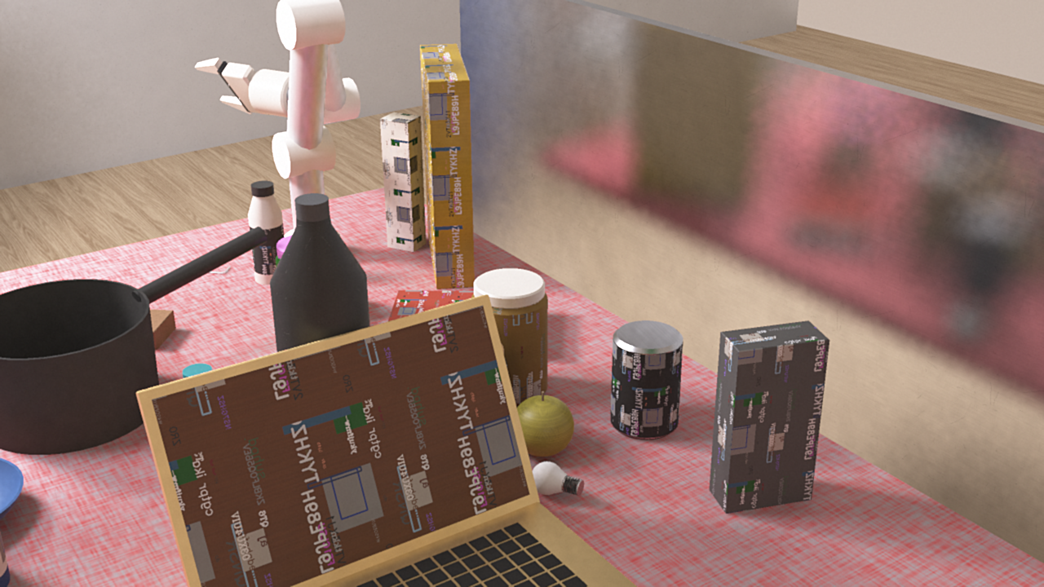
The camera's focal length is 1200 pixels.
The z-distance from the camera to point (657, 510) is 1.17 metres.
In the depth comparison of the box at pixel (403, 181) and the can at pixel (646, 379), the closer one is the can.
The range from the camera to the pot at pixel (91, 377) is 1.24 metres.
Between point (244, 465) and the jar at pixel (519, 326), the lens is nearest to point (244, 465).
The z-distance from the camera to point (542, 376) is 1.35 metres.
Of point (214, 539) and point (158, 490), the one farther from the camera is point (158, 490).
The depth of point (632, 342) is 1.25 metres.
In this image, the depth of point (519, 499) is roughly 1.15 metres.
